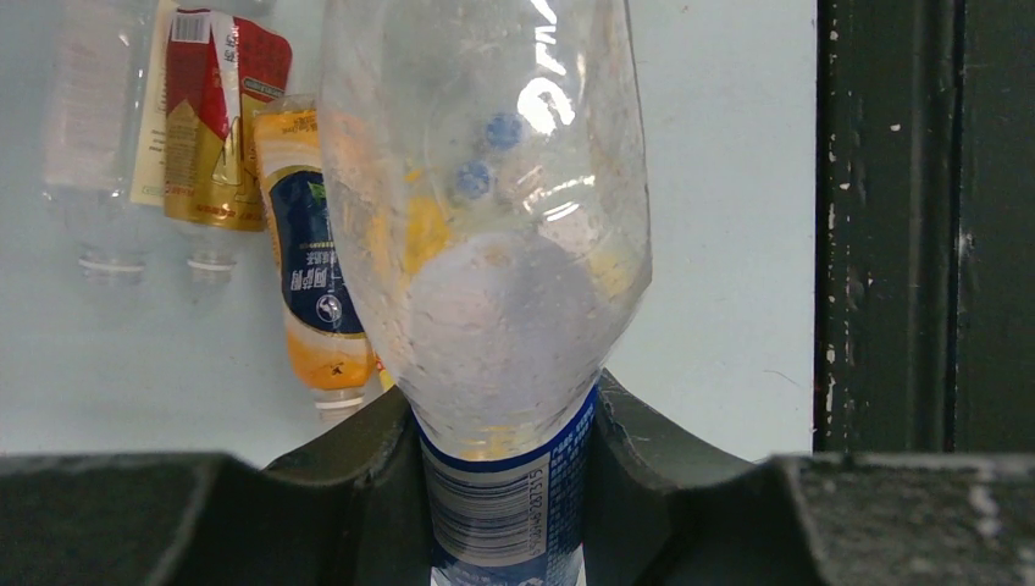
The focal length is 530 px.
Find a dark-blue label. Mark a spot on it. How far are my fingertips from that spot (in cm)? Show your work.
Where the fingertips would meet: at (512, 356), depth ≈ 14.9 cm
Dark-blue label: at (314, 292), depth ≈ 32.3 cm
Ahead = object depth - fingertip depth = 32.3 - 14.9 = 17.4 cm
Right of the fingertips ≈ -12.5 cm
Down from the fingertips ≈ -1.9 cm
Straight-line distance = √(ahead² + right² + down²) = √(17.4² + (-12.5)² + (-1.9)²) = 21.5 cm
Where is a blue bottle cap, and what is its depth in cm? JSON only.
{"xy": [504, 128], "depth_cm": 6.6}
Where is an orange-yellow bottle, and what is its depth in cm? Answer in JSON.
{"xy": [328, 347], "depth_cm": 32.4}
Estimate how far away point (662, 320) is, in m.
0.323
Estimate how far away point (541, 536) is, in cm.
10.1
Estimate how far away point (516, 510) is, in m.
0.094
